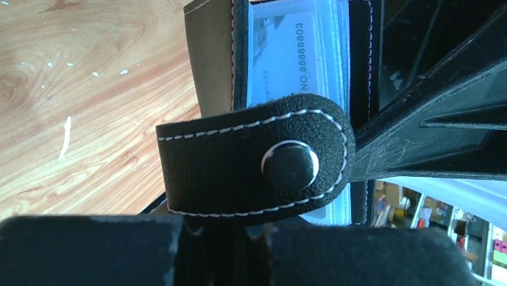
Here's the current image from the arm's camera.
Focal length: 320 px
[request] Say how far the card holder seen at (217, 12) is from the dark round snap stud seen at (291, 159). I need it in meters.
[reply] 0.06 m.
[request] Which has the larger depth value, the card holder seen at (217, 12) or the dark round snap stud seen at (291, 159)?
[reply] The card holder.
